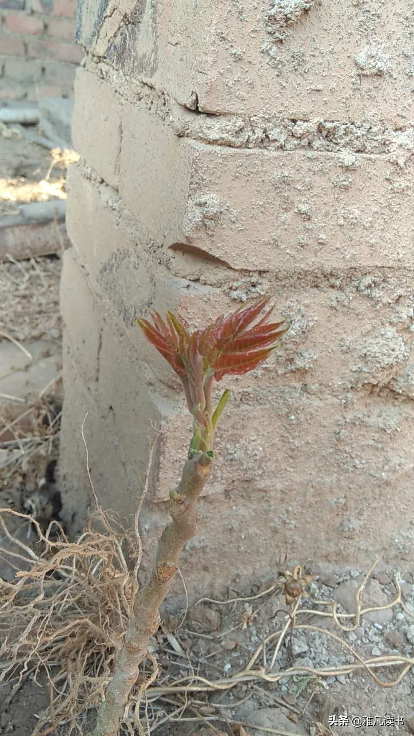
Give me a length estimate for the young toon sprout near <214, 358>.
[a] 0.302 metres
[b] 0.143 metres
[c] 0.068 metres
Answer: c
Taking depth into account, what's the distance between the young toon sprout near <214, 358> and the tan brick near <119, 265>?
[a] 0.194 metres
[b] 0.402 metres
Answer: a
